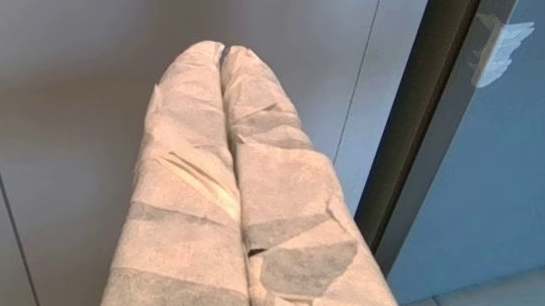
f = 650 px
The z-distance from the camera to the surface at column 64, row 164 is 0.78 m.
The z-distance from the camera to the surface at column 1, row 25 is 0.59 m.
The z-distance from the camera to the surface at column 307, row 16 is 0.74 m.
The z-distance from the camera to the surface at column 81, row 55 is 0.66 m.
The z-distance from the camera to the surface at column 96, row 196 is 0.85 m.
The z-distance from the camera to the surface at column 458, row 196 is 1.03 m.
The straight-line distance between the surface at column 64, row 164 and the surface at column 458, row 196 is 0.58 m.
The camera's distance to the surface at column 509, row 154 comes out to 0.98 m.
